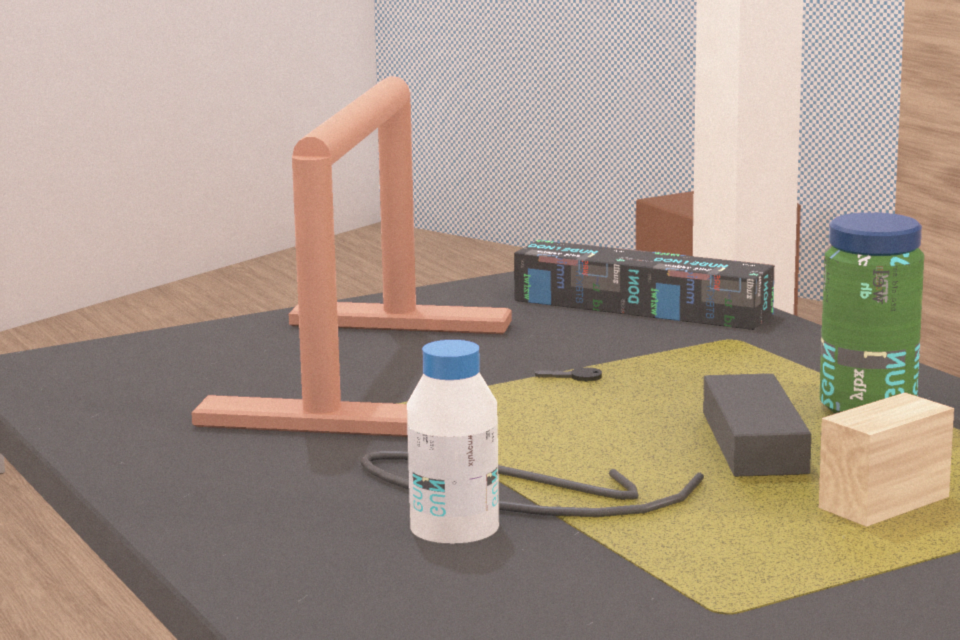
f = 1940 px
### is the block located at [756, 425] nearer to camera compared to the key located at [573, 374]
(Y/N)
Y.

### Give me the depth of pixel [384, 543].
The depth is 1.04 m.

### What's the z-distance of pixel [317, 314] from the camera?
I'd estimate 1.18 m.

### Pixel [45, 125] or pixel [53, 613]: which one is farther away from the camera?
I'd go with pixel [45, 125].

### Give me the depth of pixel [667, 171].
4.98 m or so.

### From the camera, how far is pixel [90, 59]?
Roughly 4.72 m.

